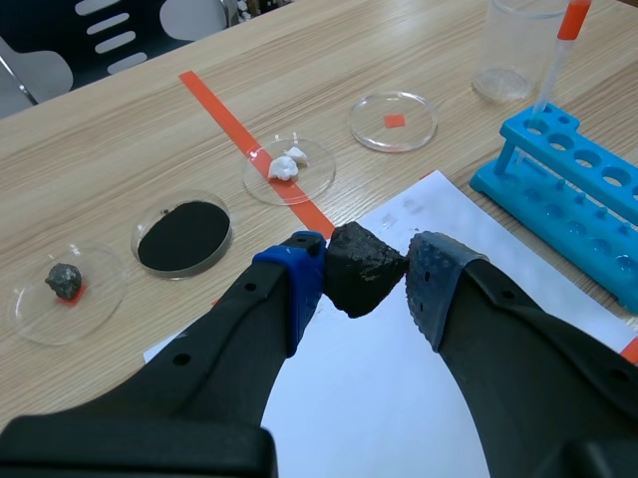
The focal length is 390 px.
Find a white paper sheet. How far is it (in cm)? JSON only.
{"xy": [366, 403], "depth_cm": 26.0}
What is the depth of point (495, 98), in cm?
42.4
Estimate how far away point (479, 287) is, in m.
0.10
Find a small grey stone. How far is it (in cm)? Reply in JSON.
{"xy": [65, 278], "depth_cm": 30.7}
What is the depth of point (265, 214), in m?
0.36
